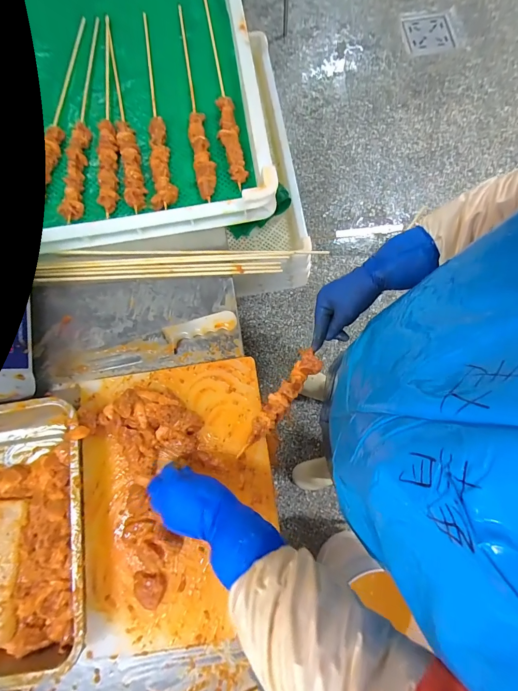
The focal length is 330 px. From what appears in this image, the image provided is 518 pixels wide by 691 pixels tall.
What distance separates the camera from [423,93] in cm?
164.8

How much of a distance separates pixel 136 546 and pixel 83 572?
0.07 m

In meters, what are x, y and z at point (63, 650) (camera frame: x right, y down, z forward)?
(-0.253, 0.394, 0.429)

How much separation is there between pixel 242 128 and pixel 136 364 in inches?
18.74

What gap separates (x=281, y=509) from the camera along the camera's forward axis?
1245 mm

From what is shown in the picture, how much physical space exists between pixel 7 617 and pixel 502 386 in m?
0.62

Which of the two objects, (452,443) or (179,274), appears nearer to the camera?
(452,443)

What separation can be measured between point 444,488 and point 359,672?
0.20m

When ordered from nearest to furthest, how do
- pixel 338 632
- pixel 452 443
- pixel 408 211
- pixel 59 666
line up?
pixel 452 443
pixel 338 632
pixel 59 666
pixel 408 211

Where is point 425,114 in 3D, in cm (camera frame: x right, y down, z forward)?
(81.3, -113.0, 162.4)

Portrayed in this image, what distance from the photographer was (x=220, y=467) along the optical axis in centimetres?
49.3

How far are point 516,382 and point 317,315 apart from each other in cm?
33.8

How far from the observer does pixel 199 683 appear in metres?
0.45

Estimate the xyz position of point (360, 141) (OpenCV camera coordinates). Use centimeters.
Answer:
(47.4, -95.4, 155.7)

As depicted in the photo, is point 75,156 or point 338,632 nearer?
point 338,632

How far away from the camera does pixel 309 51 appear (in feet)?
5.41

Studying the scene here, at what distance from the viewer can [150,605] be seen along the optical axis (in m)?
0.45

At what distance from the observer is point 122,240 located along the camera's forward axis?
1.914 feet

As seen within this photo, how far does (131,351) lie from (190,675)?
463 millimetres

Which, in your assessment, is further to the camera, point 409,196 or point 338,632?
point 409,196

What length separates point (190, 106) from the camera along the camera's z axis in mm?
624

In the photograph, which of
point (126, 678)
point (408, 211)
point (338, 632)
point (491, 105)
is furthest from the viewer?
point (491, 105)

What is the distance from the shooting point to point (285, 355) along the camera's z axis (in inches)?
53.99
